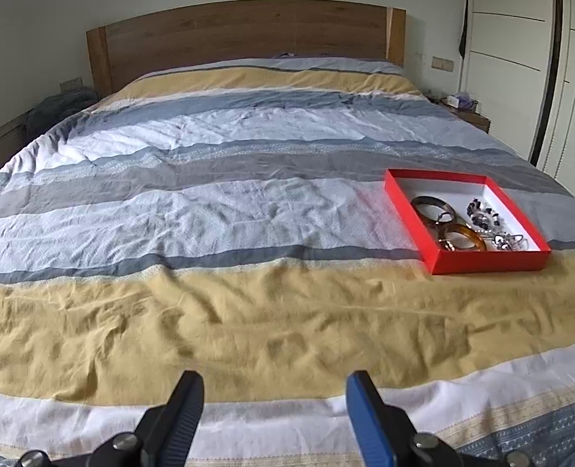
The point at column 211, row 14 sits 1530 mm from the camera.
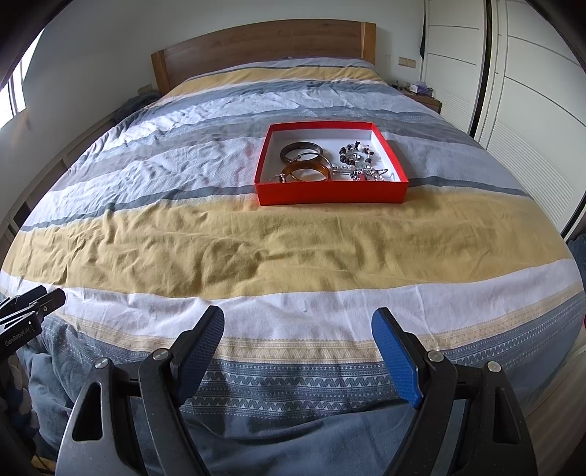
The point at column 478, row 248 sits 224 mm from the camera.
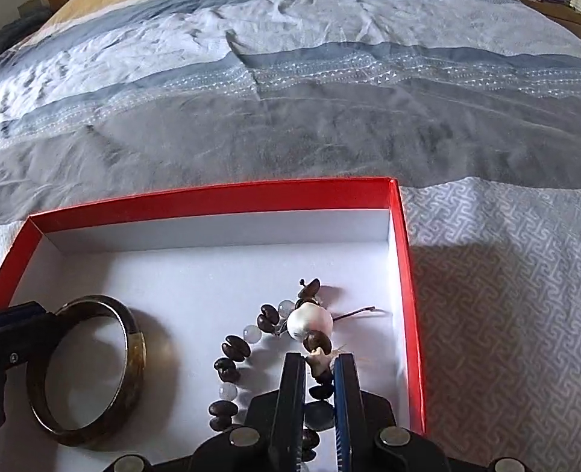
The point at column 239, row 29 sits 468 mm from the camera.
